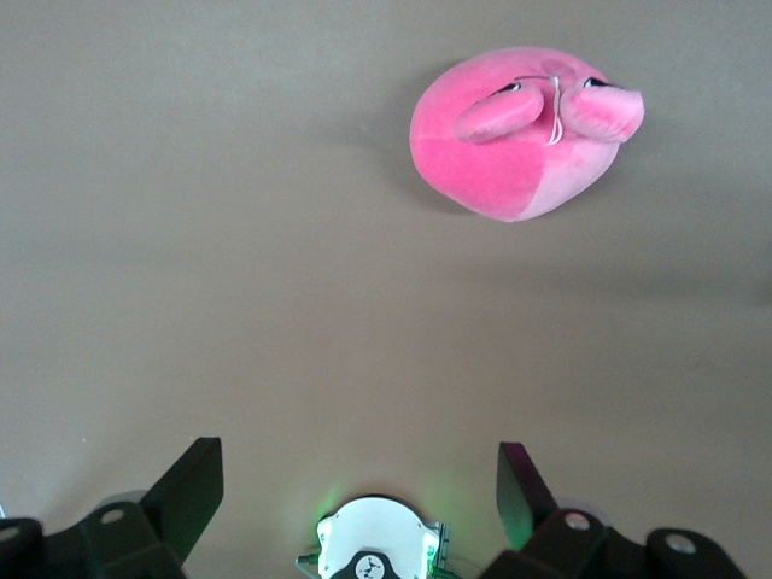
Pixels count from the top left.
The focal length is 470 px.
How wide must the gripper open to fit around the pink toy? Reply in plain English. It measures about 160 mm.
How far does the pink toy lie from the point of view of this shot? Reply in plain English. 353 mm.
